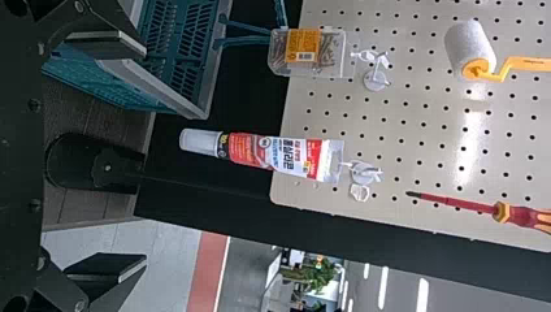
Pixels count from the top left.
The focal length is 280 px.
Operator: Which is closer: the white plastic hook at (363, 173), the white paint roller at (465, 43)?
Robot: The white paint roller
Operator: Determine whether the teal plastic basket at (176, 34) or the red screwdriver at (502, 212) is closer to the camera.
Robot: The red screwdriver
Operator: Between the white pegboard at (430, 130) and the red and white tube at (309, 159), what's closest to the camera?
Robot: The red and white tube
